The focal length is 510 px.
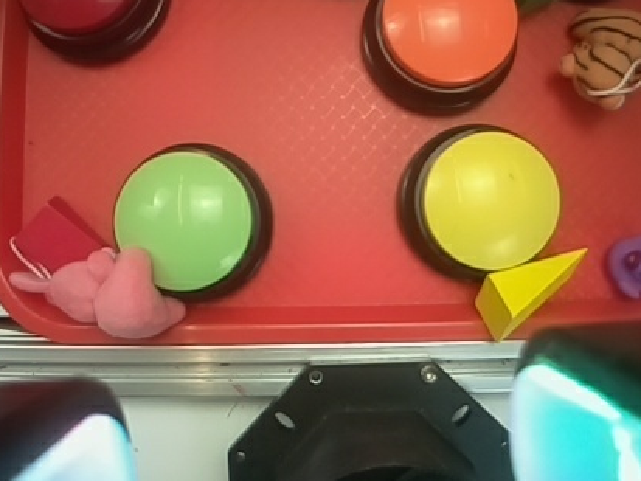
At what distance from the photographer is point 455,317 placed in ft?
0.944

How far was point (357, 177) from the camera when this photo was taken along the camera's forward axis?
11.69 inches

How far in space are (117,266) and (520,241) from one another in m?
0.208

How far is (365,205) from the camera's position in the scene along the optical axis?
0.973 feet

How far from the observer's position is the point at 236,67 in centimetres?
29.9

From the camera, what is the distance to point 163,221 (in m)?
0.263

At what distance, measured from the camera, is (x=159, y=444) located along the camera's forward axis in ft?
0.976

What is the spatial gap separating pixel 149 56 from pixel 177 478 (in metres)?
0.249

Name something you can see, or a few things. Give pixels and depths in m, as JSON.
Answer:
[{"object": "red tray", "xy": [322, 298], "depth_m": 0.296}, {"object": "orange button", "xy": [447, 19], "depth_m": 0.260}]

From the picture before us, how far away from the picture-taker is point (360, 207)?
0.297 metres

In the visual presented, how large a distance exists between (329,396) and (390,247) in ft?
0.293

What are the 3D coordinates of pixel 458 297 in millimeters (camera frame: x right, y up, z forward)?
(80, -33, 295)

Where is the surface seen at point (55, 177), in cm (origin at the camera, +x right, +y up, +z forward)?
(-15.7, 3.7, 29.9)

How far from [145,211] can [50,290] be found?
0.243 feet

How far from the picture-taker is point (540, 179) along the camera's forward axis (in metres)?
0.263
